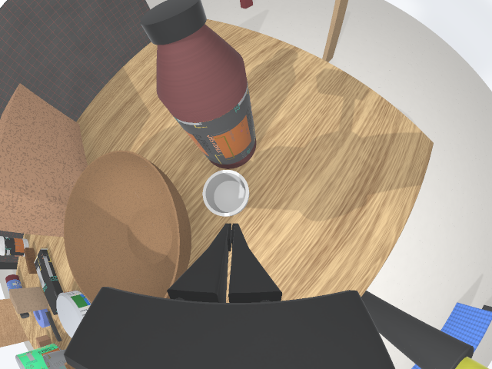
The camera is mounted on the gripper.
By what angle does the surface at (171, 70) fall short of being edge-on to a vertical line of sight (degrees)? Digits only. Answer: 27
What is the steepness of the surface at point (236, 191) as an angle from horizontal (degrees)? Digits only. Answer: 0
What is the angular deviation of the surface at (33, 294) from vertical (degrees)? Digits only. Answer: 0
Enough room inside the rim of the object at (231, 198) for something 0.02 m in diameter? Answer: Yes
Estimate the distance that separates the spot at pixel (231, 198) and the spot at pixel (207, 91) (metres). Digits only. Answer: 0.12
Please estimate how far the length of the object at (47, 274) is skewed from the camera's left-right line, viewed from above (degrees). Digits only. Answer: 51
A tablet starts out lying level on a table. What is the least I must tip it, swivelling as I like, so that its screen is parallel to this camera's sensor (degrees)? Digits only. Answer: 15
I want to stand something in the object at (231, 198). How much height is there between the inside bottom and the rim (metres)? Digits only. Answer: 0.02
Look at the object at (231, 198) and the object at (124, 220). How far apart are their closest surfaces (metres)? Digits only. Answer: 0.02
